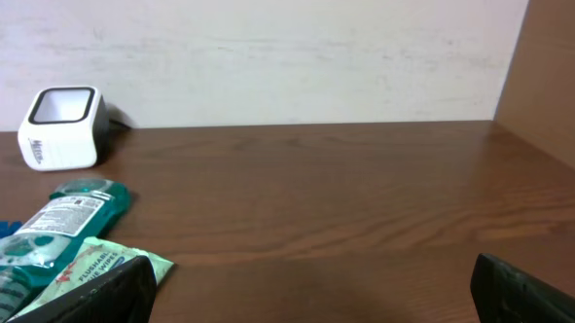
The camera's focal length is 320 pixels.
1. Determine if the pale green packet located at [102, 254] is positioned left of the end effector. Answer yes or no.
Yes
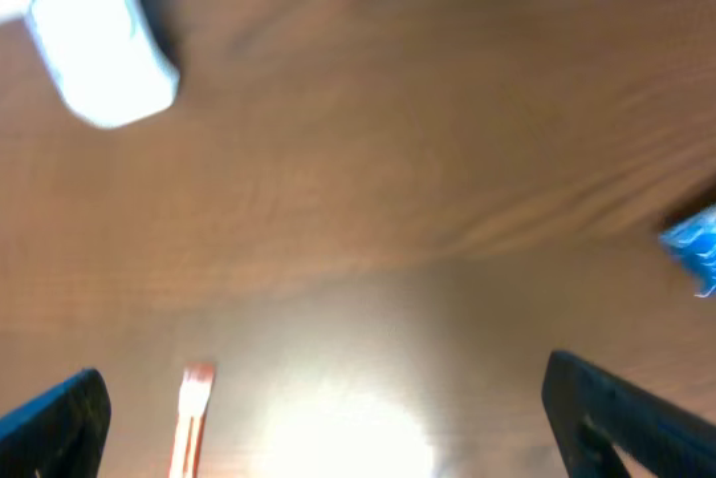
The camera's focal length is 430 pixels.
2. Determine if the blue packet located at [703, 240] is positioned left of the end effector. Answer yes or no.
No
